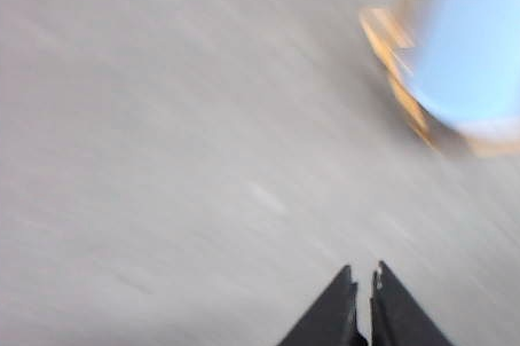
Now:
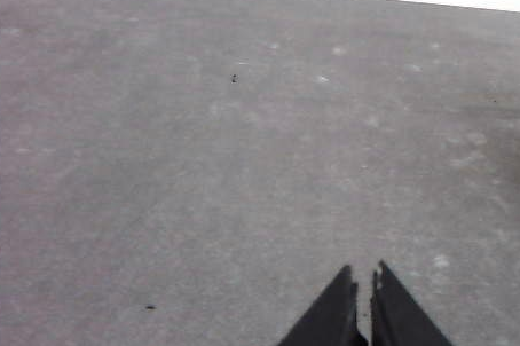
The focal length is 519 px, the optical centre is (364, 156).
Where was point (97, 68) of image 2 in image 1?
out of view
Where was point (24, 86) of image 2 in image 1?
out of view
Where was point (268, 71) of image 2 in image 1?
out of view
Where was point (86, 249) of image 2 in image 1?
out of view
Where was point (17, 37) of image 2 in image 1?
out of view
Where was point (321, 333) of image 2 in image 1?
on the gripper
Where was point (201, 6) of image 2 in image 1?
out of view
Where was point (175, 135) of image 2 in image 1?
out of view
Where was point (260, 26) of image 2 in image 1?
out of view
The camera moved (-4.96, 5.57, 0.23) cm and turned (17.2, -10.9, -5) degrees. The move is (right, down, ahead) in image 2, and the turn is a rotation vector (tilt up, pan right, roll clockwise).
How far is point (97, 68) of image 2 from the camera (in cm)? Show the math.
Same point in image 1: out of view, so can't triangulate
Depth ≈ 43.9 cm
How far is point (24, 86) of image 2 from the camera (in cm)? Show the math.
Same point in image 1: out of view, so can't triangulate
Depth ≈ 40.1 cm
